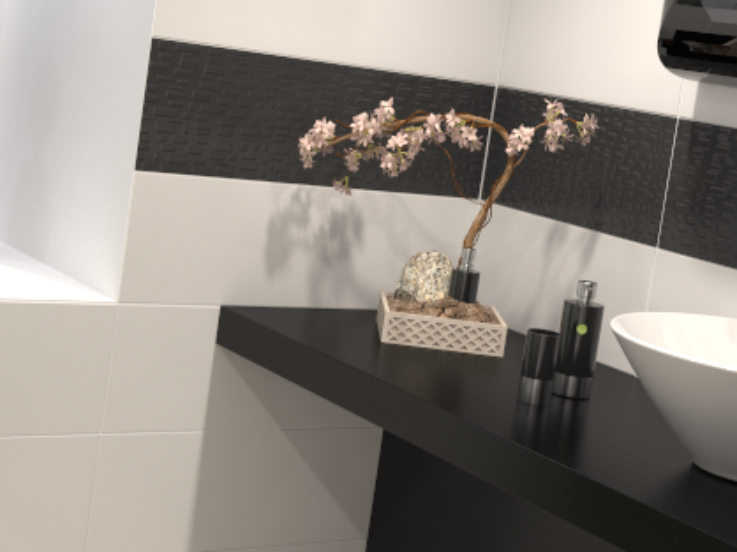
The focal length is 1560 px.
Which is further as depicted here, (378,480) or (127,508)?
(378,480)

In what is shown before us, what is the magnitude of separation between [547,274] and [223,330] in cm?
74

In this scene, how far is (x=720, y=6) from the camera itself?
2797 mm

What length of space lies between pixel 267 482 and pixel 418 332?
23.0 inches

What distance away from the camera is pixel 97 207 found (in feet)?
11.3

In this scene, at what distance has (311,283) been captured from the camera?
3.59 m

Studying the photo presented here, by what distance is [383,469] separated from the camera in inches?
148

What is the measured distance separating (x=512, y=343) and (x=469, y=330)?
0.22 m

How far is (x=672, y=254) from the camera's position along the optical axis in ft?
10.6

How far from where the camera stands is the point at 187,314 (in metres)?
3.44

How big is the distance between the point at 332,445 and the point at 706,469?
1328 millimetres

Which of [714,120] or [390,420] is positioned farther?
[714,120]

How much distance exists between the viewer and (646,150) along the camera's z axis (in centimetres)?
330

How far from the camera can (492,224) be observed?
3.75 m

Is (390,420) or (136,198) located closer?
(390,420)

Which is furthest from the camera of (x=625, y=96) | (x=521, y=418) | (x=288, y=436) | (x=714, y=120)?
(x=288, y=436)

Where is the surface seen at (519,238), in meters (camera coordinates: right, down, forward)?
(0.35, -0.09, 3.66)

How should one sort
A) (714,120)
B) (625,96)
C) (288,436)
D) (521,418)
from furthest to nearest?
(288,436) > (625,96) > (714,120) > (521,418)

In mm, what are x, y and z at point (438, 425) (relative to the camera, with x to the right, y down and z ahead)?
(124, 264, 2772)

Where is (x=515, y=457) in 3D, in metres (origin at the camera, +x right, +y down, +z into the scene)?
(0.24, 0.30, 2.58)

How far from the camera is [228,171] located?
135 inches

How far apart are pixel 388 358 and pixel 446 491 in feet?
1.75

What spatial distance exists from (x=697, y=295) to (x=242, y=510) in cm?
116
